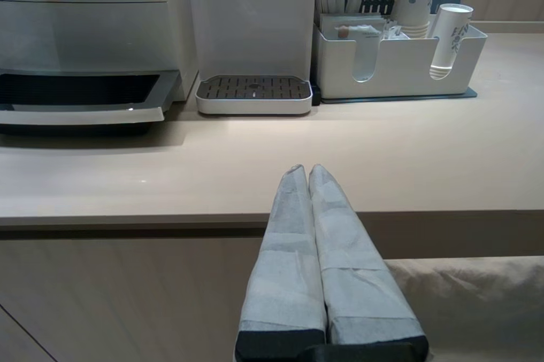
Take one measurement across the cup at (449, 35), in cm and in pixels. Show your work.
True size ≈ 5.3 cm
Opposite edges: (431, 28), (461, 40)
Size in the image = √((461 - 431)² + (40 - 28)²) = 32 px
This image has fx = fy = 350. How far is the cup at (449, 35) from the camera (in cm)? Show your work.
Depth = focal length × true size / size in the image = 350 × 5.3 / 32 = 58.0 cm
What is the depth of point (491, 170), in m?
0.47
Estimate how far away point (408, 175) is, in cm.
45.4
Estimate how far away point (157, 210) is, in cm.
39.9
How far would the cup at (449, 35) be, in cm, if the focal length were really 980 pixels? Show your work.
Depth = focal length × true size / size in the image = 980 × 5.3 / 32 = 162.3 cm
